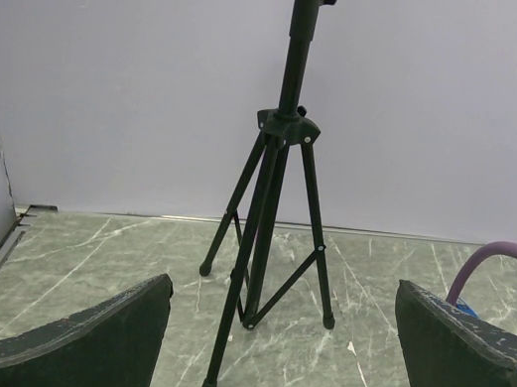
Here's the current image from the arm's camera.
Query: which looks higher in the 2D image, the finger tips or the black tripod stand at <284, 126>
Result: The black tripod stand at <284, 126>.
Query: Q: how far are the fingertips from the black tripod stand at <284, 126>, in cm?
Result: 26.1 cm.
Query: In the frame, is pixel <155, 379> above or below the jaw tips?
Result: Below.
